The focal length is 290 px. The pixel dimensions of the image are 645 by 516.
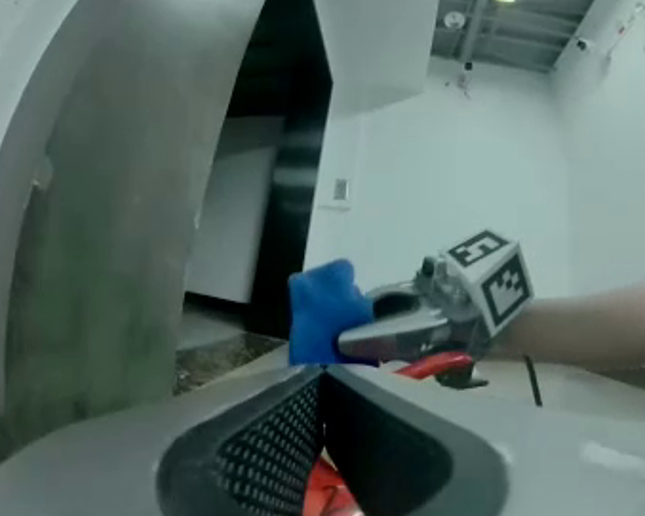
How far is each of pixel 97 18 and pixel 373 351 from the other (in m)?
0.57

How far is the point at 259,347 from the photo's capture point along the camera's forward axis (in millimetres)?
2009

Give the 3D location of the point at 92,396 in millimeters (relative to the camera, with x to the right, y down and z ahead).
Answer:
(-379, 239, 384)

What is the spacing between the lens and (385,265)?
2521 millimetres

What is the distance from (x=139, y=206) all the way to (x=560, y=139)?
11.585ft

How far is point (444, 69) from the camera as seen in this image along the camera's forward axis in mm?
2638

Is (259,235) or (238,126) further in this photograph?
(238,126)

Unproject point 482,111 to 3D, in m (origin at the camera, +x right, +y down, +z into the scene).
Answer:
(1.664, -1.494, 2.502)

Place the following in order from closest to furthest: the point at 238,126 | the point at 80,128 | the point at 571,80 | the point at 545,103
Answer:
the point at 80,128 → the point at 571,80 → the point at 545,103 → the point at 238,126

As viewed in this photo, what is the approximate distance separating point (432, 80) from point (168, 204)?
317.1 cm

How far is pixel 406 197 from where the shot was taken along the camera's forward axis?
2.55m

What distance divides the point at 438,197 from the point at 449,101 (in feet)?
3.60

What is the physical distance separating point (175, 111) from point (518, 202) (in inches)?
111.48

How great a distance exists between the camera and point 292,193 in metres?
2.76

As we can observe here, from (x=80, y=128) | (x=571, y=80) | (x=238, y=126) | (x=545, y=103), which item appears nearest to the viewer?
(x=80, y=128)

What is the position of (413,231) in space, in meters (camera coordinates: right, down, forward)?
(0.824, -0.234, 2.505)

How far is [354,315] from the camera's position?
0.26 m

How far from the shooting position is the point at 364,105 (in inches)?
108.24

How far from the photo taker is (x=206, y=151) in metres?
0.61

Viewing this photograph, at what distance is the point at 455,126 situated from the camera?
2538 mm

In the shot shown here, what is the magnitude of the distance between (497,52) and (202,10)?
341.8 centimetres

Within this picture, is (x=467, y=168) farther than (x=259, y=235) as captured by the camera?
No
